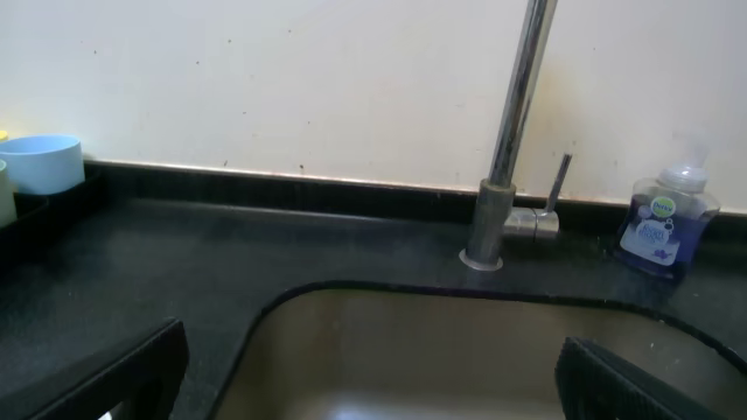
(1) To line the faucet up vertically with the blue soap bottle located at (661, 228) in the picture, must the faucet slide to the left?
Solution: No
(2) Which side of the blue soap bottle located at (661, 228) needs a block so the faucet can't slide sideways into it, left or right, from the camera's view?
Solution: Left
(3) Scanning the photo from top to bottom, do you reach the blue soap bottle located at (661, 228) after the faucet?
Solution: Yes
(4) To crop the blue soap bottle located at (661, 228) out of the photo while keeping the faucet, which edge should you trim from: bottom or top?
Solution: Bottom
